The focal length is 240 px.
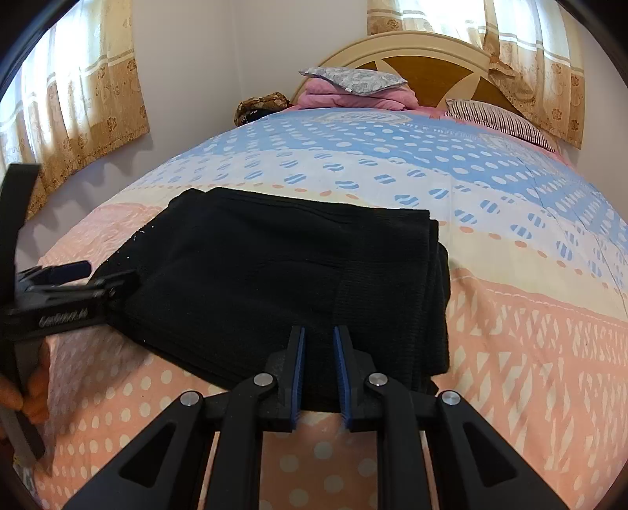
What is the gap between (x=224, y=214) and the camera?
0.18 m

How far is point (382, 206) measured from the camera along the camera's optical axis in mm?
227

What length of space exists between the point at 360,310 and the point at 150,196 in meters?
0.42

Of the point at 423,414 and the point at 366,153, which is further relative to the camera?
the point at 366,153

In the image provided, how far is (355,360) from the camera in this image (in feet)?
0.28

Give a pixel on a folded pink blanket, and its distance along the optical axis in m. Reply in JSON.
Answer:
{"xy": [353, 101], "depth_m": 0.886}

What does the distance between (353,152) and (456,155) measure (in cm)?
20.7

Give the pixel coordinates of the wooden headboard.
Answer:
(432, 63)

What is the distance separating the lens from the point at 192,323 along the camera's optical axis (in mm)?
121

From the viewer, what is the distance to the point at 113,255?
169 mm

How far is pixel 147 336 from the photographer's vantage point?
12.6cm

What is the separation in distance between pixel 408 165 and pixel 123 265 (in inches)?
14.54

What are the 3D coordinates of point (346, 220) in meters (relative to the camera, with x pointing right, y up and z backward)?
(0.019, 0.033, -0.157)

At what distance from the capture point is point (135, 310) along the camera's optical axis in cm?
12.9

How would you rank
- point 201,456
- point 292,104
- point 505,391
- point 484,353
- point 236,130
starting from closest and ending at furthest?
point 201,456, point 505,391, point 484,353, point 236,130, point 292,104

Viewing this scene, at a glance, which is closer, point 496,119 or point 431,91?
point 496,119

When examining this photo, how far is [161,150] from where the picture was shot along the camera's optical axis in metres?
1.12

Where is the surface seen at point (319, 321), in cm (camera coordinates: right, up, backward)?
(0.1, -2.5, -11.6)

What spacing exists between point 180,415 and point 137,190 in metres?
0.54
